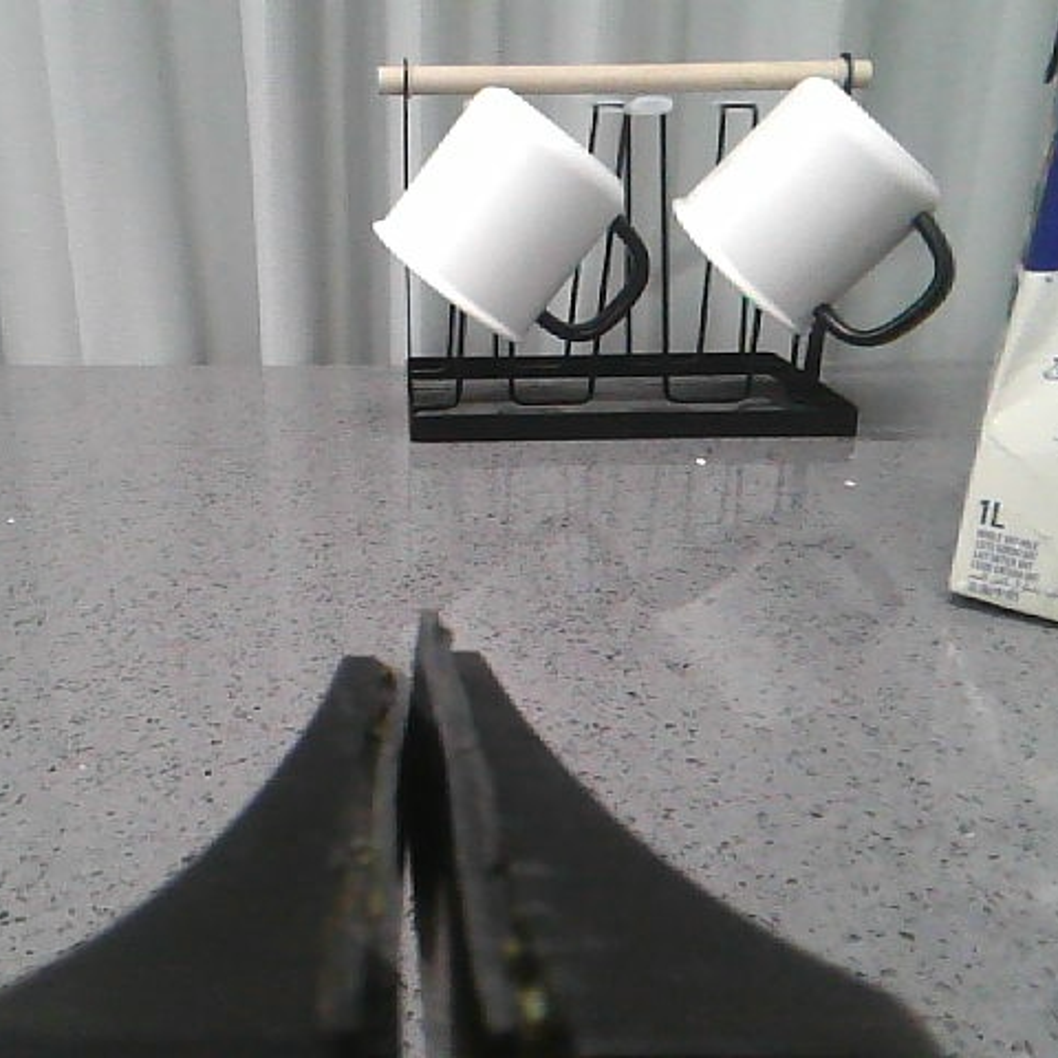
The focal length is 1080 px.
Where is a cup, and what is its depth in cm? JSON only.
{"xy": [499, 219], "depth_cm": 48.5}
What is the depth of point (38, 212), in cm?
68.7
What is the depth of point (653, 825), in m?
0.264
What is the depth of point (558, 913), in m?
0.066
